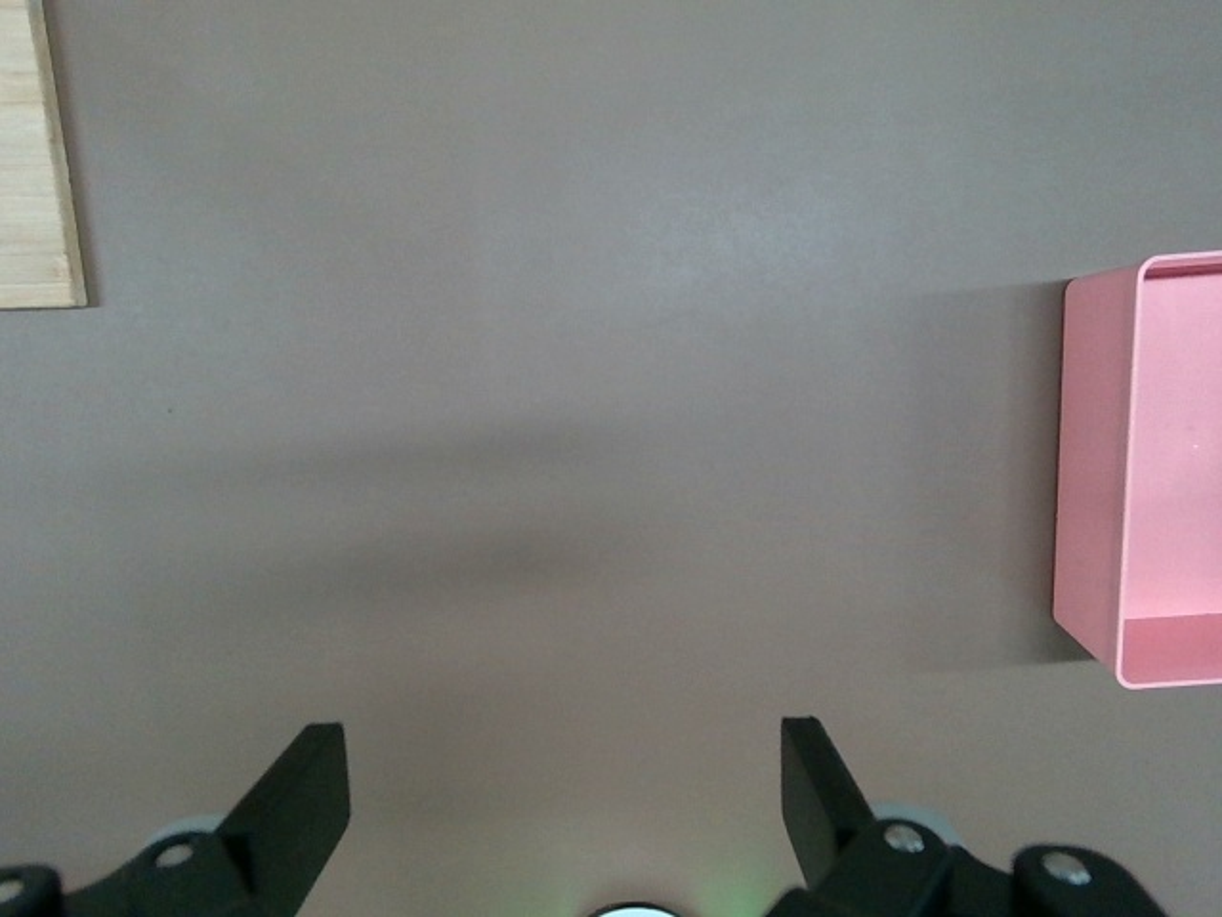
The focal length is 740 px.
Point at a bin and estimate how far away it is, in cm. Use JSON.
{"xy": [1098, 480], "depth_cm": 56.9}
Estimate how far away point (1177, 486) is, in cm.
62.8
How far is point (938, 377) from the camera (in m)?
0.618
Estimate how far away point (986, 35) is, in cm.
57.0
